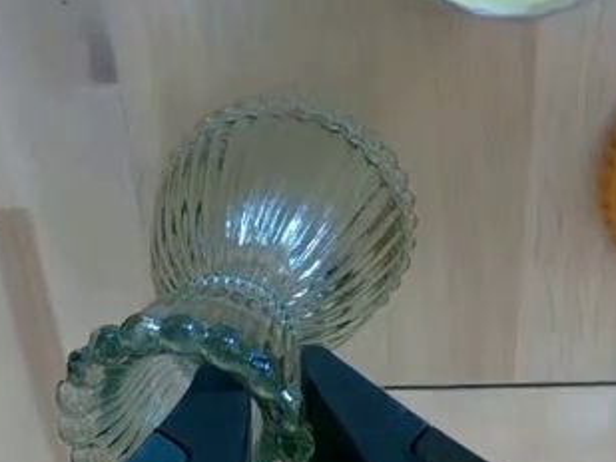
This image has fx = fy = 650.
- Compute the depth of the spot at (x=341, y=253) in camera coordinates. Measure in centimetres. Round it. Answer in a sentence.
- Along the camera's viewing axis, the spot at (x=341, y=253) is 14 centimetres out.
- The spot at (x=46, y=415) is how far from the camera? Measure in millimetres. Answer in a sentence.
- The spot at (x=46, y=415) has a depth from the camera of 274 millimetres.
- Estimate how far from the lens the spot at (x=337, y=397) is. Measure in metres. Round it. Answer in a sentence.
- From the lens, the spot at (x=337, y=397) is about 0.08 metres away.
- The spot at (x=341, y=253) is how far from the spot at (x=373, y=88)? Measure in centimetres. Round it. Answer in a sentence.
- Taking depth into account, the spot at (x=373, y=88) and the spot at (x=341, y=253) are 6 centimetres apart.
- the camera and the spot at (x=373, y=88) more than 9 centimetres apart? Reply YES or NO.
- YES
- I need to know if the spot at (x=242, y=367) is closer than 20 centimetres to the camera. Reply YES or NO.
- YES
